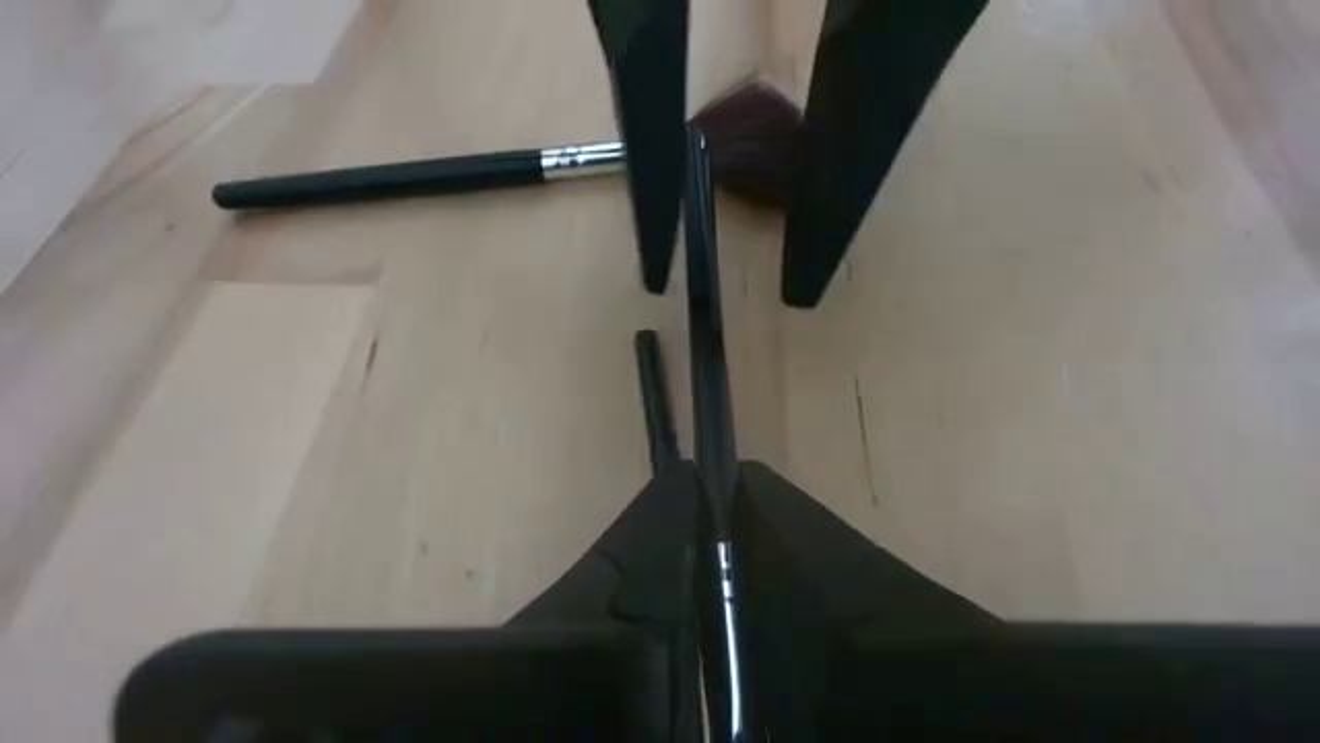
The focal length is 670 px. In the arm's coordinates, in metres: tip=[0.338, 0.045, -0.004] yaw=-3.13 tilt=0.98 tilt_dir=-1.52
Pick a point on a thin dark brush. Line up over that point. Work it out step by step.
Thin dark brush: at (708, 372)
Spot straight below the gripper: (718, 513)
Gap right in the image ≈ 0.000 m
Gap up in the image ≈ 0.027 m
Image right, in the arm's axes = (cos(yaw), sin(yaw)) = (cos(-3.13), sin(-3.13)) = (-1.000, -0.012)
Image up, in the arm's axes = (-sin(yaw), cos(yaw)) = (0.012, -1.000)
Move = gap right × image right + gap up × image up = 0.000 × (-1.000, -0.012) + 0.027 × (0.012, -1.000) = (0.000, -0.027) m
Target = tip + move = (0.338, 0.045) + (0.000, -0.027) = (0.338, 0.018) m
Distance to move = √(0.000² + (-0.027)²) = 0.027 m
Lined up to begin with (within 0.02 m)? 0.027 ≥ 0.02, so no
